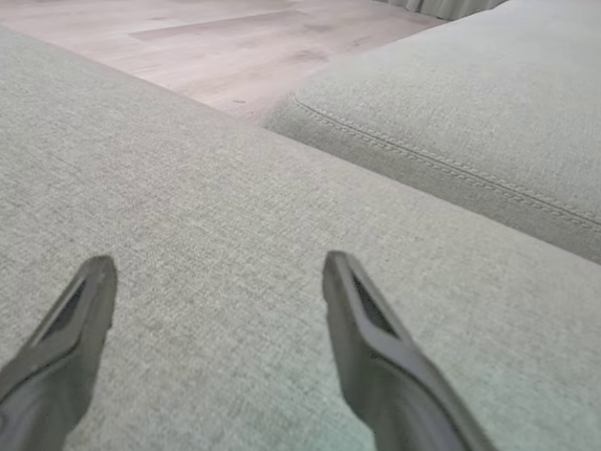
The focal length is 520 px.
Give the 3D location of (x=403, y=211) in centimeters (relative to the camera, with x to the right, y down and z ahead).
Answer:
(4.1, -0.6, 22.4)

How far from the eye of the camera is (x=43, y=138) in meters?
0.189

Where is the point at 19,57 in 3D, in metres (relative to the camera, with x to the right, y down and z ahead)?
(-0.161, -0.098, 0.276)

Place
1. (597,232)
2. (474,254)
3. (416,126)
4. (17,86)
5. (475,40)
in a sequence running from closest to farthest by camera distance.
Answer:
(474,254) → (17,86) → (597,232) → (416,126) → (475,40)

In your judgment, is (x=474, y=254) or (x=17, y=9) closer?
(x=474, y=254)

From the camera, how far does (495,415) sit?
0.131m

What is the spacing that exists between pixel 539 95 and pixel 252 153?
1.215 ft

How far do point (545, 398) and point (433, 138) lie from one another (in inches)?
12.20

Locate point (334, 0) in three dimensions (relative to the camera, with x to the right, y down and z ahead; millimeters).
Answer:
(191, -1329, 3124)

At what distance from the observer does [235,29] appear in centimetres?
202.9

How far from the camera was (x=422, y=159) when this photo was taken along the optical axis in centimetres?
42.0

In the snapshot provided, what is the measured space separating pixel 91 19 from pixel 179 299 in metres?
1.916

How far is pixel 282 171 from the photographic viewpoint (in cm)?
22.7

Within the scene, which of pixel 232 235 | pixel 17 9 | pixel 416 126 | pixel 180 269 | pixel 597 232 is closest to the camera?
pixel 180 269

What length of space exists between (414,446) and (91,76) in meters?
0.272

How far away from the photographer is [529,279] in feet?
0.659

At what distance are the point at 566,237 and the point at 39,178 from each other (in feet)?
1.151

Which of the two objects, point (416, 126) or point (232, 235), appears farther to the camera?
point (416, 126)

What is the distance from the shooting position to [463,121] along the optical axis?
17.54 inches

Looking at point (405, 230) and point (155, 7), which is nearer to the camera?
point (405, 230)

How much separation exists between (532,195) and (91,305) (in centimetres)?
37.2

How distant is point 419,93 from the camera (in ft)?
1.556

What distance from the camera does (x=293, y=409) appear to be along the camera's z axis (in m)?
0.114
